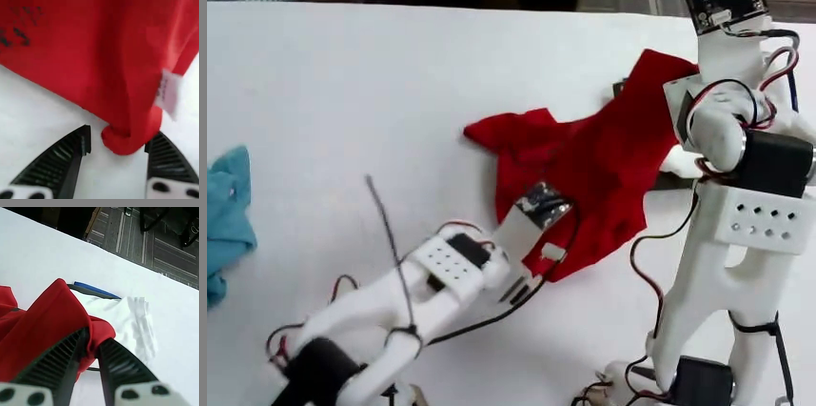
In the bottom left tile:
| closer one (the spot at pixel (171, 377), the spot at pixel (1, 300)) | the spot at pixel (1, 300) |
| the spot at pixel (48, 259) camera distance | 39.6cm |
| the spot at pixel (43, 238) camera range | 41.1cm |
